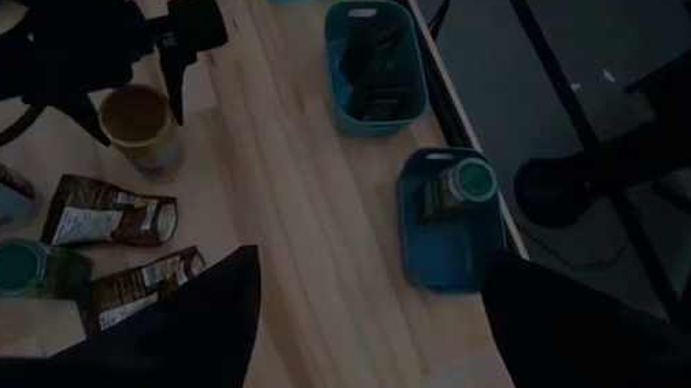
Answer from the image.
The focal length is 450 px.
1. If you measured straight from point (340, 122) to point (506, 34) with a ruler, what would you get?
144.2 centimetres
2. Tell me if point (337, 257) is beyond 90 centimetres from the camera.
Nope
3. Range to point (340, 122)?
49.9 centimetres
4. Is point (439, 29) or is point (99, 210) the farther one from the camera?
Point (439, 29)
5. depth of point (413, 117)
49.3 centimetres
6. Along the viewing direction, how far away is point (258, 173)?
49.7 centimetres
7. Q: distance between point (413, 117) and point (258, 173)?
18.3 centimetres
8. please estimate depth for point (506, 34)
169.3 centimetres
